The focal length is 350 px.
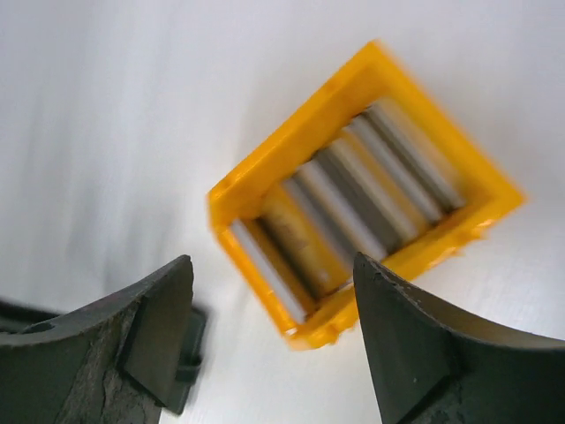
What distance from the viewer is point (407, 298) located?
97 millimetres

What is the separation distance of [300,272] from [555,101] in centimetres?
20.8

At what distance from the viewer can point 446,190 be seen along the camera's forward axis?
21.7 cm

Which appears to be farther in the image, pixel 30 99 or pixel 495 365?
pixel 30 99

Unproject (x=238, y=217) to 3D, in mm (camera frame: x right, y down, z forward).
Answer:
(-32, 2, 251)

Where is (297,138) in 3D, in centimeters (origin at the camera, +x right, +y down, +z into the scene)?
(1.0, -4.9, 22.0)

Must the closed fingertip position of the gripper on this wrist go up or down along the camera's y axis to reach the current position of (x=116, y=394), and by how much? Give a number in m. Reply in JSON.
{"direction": "down", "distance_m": 0.021}

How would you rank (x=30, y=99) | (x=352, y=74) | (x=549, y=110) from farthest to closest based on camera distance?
(x=30, y=99) > (x=549, y=110) > (x=352, y=74)

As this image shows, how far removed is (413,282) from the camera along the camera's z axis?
0.845 ft

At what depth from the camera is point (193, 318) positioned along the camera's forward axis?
0.31 metres

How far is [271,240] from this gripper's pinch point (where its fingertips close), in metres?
0.12

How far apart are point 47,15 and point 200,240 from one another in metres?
0.34

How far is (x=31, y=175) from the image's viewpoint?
41.2 centimetres

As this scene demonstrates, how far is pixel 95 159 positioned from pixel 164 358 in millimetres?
328

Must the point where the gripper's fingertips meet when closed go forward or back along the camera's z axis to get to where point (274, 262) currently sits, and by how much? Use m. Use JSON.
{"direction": "forward", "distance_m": 0.099}

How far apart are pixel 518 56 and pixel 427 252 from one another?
159 millimetres

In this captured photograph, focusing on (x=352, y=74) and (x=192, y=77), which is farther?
(x=192, y=77)

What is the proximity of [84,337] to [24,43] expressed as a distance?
1.650ft

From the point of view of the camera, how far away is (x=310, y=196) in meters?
0.25

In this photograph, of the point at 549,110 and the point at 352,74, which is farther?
the point at 549,110

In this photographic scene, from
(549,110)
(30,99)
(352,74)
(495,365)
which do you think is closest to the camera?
(495,365)

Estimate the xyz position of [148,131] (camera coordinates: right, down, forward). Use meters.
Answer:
(-0.135, -0.084, 0.347)

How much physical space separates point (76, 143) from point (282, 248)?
28.2 centimetres

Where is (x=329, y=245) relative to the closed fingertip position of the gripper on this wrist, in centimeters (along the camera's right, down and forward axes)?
(3.7, 0.1, 9.6)

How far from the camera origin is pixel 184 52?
0.33 m

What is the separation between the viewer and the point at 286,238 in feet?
0.86

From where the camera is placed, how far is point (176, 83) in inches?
13.22
